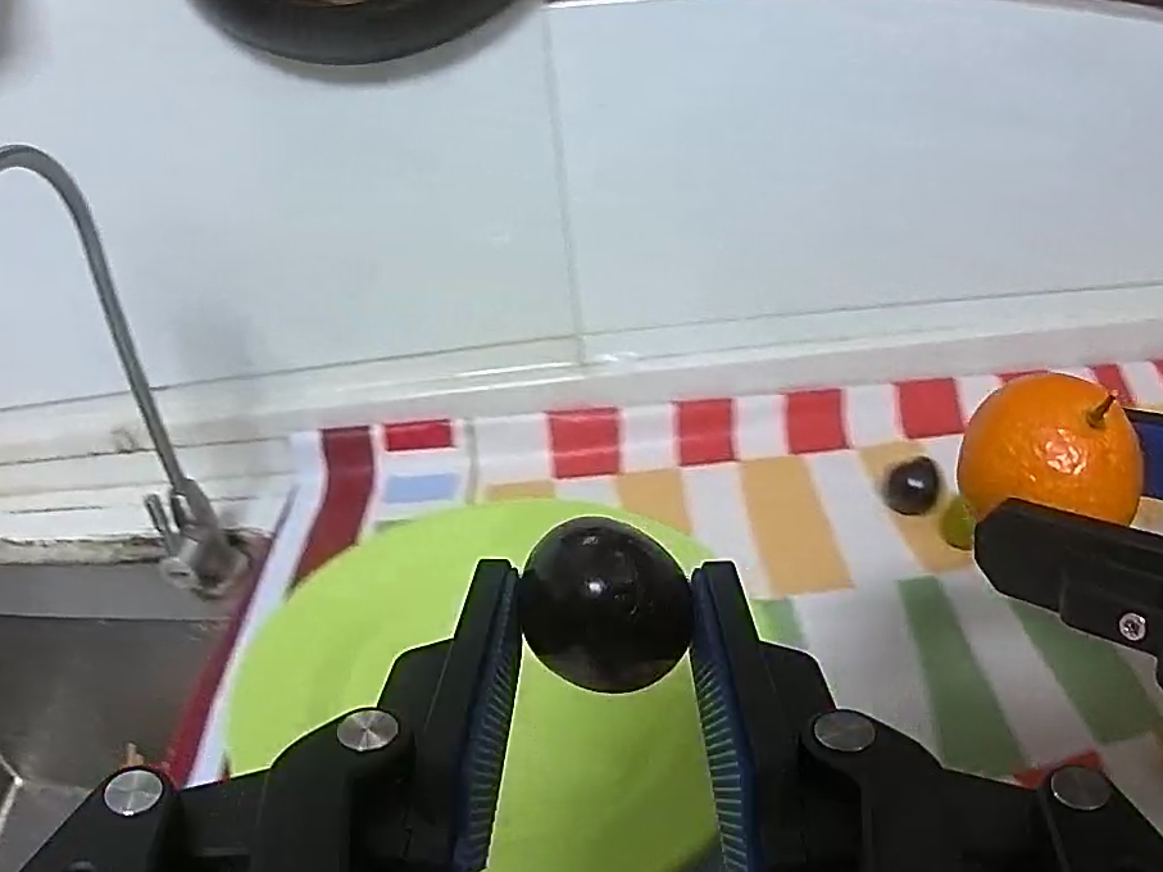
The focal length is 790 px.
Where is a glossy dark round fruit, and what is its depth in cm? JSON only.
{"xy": [602, 598], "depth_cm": 11.0}
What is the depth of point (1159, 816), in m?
0.204
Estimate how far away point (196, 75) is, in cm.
36.1
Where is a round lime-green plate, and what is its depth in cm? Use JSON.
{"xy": [602, 789], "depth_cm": 25.7}
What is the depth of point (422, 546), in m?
0.367
